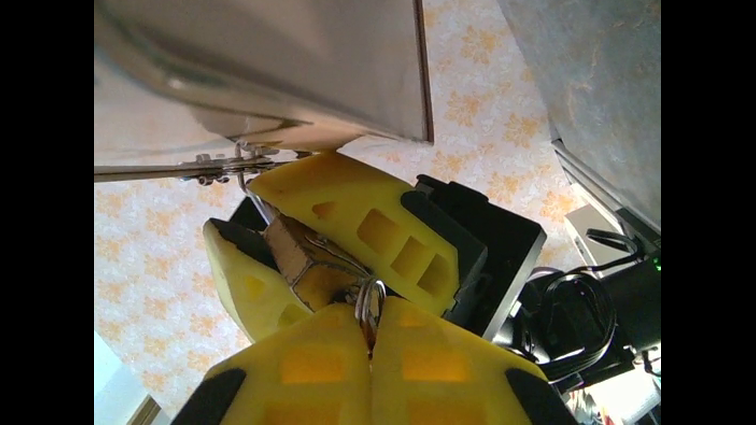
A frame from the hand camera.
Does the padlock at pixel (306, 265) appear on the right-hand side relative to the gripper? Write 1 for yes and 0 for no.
0

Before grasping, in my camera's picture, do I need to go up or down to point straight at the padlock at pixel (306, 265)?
Up.

